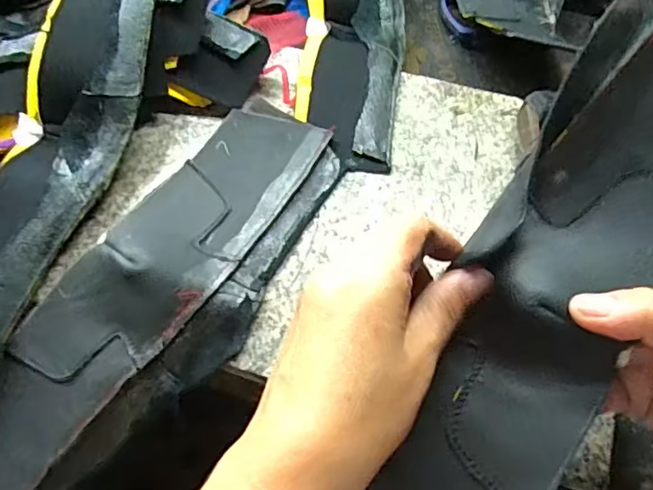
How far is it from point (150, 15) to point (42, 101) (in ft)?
0.33

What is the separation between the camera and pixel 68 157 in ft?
1.31

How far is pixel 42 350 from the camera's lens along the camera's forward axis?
35.4 centimetres

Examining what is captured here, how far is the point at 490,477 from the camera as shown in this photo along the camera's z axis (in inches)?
9.27

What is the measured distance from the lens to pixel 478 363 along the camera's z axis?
0.25 metres

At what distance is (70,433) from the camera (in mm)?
336

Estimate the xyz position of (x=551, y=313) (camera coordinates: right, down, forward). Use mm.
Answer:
(97, 30, 229)

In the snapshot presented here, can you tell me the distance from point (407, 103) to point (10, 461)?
14.03 inches

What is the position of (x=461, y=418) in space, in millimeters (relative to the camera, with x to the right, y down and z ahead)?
(62, 78, 246)

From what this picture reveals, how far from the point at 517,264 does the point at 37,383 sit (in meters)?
0.29

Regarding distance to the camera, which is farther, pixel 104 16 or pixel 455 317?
pixel 104 16

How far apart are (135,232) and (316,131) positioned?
0.14 meters

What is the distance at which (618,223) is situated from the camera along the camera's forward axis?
9.54 inches

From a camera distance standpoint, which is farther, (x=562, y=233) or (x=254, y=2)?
(x=254, y=2)

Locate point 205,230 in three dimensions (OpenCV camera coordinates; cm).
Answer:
(-7.8, -1.0, 37.1)

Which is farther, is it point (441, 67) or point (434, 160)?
point (441, 67)

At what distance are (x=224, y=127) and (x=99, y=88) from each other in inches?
3.45

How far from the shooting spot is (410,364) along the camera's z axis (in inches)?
8.41

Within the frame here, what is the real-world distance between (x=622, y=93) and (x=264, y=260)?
0.23 m

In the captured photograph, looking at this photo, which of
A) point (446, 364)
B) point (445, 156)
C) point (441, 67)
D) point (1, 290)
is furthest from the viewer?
point (441, 67)

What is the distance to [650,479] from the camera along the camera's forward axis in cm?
29.9

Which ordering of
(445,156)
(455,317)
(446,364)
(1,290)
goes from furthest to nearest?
(445,156) → (1,290) → (446,364) → (455,317)

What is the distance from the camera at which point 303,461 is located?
0.20m
